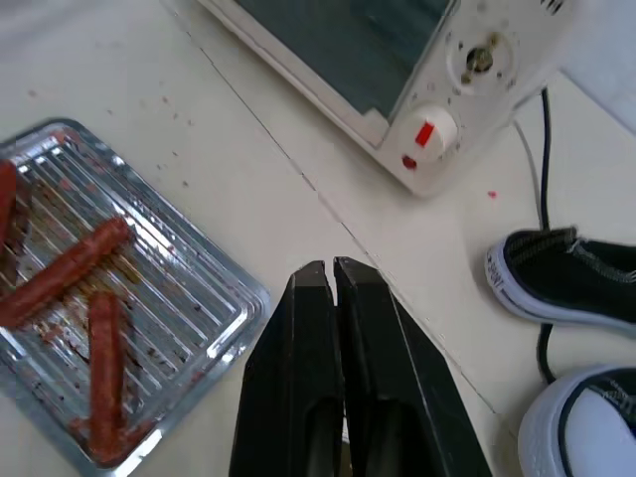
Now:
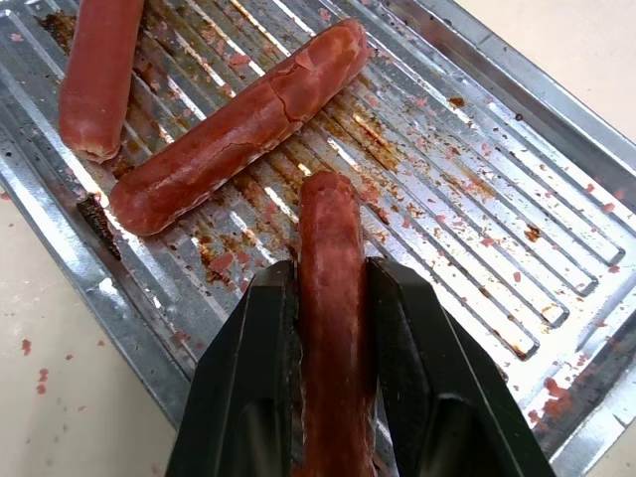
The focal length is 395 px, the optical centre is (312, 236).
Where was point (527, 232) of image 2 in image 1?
[195, 307]
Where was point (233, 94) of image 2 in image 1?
[60, 252]
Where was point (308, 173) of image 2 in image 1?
[96, 289]
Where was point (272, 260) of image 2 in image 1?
[73, 330]
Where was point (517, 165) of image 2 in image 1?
[195, 277]
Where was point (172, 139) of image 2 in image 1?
[26, 279]
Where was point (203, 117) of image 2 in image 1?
[42, 266]
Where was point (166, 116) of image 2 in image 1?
[22, 267]
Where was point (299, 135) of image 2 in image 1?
[92, 270]
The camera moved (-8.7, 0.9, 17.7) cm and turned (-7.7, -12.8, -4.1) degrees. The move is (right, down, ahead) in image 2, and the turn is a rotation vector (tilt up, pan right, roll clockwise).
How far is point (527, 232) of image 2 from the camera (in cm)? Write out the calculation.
Same point in image 1: (195, 307)
Lens distortion: small
Without the rotation = (195, 307) rotated by (7.7, 12.8, 4.1) degrees = (285, 246)
Parallax in x = 285 - 527 = -242 px
Pixels from centre = 285 - 312 = -27 px
Depth = (focal length * move right - pixels from centre * move ahead) / parallax = (395 * (-8.7) - (-27) * 17.7) / (-242) = (-3436.5 - (-477.9)) / (-242) = -2958.6 / (-242) = 12.2 cm
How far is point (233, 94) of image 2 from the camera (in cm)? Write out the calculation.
Same point in image 1: (60, 252)
Lens distortion: small
Without the rotation = (60, 252) rotated by (7.7, 12.8, 4.1) degrees = (171, 186)
Parallax in y = 186 - 94 = 92 px
Pixels from centre = 186 - 236 = -50 px
Depth = (focal length * move down - pixels from centre * move ahead) / parallax = (395 * 0.9 - (-50) * 17.7) / 92 = (355.5 - (-885)) / 92 = 1240.5 / 92 = 13.5 cm
